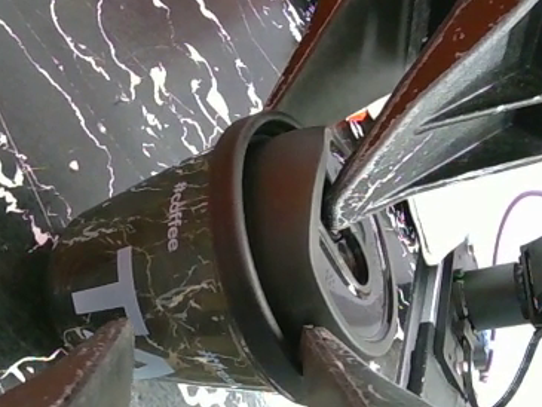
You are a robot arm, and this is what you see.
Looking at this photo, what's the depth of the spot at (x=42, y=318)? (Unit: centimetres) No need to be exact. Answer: 20 centimetres
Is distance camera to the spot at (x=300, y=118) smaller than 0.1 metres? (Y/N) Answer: N
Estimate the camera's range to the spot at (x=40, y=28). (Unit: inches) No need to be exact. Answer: 10 inches
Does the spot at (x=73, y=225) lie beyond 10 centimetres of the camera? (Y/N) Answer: Y
